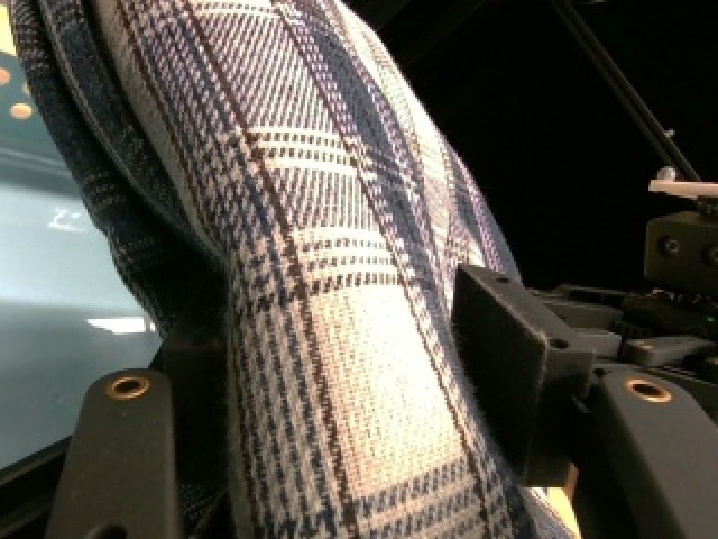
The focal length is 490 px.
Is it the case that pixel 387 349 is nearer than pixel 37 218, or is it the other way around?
pixel 387 349

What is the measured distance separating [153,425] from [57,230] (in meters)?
0.226

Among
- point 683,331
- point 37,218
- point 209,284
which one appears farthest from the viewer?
point 37,218

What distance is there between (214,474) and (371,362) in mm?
32

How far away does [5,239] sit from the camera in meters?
0.219

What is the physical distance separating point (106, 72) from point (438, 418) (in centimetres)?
7.5

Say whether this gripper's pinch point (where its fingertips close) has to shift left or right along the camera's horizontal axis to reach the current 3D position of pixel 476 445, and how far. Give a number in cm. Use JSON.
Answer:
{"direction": "right", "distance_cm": 1.8}

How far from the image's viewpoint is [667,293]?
0.233 m

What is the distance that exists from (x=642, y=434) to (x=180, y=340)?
0.200 ft

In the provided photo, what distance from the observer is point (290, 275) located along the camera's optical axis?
0.066 meters

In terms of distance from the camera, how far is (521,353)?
0.076 metres

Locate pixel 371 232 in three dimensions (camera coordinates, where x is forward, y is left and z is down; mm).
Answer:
(75, -2, -6)

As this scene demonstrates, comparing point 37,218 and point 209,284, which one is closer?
point 209,284

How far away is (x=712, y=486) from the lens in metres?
0.052

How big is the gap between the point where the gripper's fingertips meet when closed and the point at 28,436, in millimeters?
167

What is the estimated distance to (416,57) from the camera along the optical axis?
163.8 cm

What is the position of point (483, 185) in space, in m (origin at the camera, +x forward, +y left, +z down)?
(1.598, -0.393, -0.269)

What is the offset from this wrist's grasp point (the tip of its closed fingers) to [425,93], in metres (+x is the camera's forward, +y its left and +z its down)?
(1.641, -0.232, -0.633)

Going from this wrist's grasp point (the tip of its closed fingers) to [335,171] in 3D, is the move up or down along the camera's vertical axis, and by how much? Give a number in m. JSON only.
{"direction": "up", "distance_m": 0.023}

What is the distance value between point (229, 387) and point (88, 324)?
198 millimetres

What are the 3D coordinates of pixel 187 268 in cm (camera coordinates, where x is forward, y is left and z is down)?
(9.5, 3.5, 0.0)

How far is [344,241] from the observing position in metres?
0.071

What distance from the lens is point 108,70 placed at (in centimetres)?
7.7

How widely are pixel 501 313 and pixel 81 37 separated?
84 millimetres

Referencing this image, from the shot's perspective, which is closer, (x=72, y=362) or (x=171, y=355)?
(x=171, y=355)

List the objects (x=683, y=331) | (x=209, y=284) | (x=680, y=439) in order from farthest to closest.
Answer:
(x=683, y=331)
(x=209, y=284)
(x=680, y=439)

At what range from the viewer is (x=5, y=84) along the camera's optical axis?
20.3 centimetres
